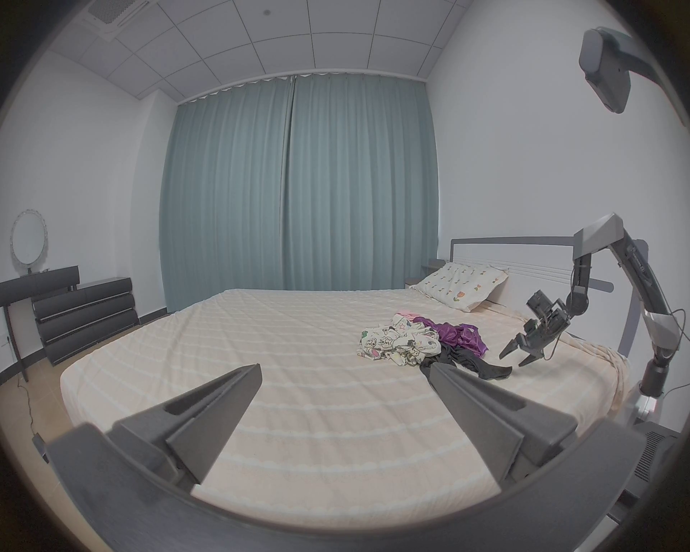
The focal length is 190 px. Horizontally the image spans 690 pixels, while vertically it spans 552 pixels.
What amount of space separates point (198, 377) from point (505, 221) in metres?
1.668

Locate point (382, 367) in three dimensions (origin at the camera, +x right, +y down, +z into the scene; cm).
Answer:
(12.0, 28.3, 53.2)

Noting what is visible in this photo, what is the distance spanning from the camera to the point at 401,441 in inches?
10.98

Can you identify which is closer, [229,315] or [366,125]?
[229,315]

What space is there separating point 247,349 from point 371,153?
1983mm

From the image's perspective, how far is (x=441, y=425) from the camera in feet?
0.989

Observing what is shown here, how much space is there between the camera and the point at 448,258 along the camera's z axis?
1660 millimetres

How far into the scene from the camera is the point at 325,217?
1791mm

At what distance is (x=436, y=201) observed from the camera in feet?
5.883

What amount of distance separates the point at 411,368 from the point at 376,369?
111mm

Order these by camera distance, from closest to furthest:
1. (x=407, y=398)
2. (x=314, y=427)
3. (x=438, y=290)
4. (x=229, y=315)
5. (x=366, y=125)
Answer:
(x=314, y=427)
(x=407, y=398)
(x=229, y=315)
(x=438, y=290)
(x=366, y=125)

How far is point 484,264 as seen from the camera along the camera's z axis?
1.126 metres

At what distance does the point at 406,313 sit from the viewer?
0.739 metres

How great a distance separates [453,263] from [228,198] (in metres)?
2.308

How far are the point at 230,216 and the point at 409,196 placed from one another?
1900 mm

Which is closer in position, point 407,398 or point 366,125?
point 407,398

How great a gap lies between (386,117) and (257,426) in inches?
99.89

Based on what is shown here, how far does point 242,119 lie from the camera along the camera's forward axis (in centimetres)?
157.6

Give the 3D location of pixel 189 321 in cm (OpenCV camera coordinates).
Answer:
(-79.7, 23.9, 78.3)

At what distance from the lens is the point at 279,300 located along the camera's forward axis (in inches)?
48.21

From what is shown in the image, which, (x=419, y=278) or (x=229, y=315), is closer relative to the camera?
(x=229, y=315)

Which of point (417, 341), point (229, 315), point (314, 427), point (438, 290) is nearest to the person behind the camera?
point (314, 427)

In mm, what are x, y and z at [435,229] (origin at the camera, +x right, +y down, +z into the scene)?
(978, -496, 1855)
